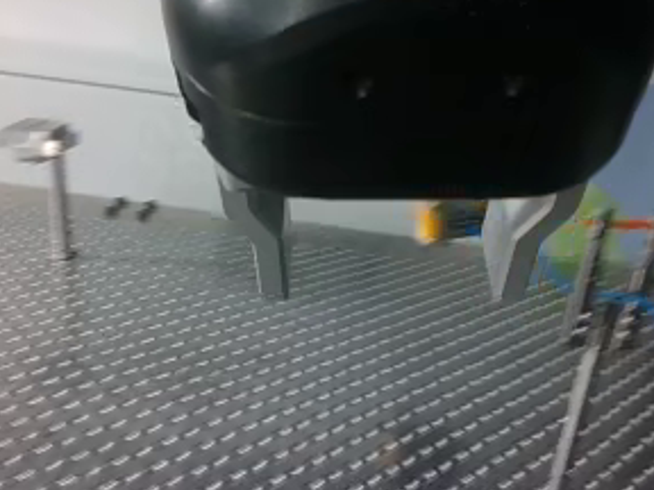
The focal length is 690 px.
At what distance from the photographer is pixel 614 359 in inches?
20.47

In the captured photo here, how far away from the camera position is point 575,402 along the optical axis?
319 millimetres

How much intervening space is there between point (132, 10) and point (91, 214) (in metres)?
0.704

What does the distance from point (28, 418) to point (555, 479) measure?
0.915 feet

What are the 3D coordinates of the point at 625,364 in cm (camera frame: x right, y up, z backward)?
(22.5, -9.0, -51.7)

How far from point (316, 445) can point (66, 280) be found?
261 mm

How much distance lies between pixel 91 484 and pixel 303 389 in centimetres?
14.2

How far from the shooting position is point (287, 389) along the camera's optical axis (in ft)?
1.418

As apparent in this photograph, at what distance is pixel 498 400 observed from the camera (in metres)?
0.449

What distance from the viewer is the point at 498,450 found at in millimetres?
399

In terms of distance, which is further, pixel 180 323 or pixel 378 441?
pixel 180 323

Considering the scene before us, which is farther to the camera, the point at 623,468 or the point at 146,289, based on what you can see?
the point at 146,289

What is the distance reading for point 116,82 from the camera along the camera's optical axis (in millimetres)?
1150

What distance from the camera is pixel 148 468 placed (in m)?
0.352

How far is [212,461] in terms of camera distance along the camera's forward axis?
36.3 cm

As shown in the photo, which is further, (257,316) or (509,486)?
(257,316)

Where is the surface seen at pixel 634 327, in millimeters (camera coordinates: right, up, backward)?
(135, -36, -300)

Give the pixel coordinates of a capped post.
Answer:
[55, 180]

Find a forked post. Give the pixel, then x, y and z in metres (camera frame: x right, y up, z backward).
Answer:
(589,296), at (0.112, -0.022, -0.294)
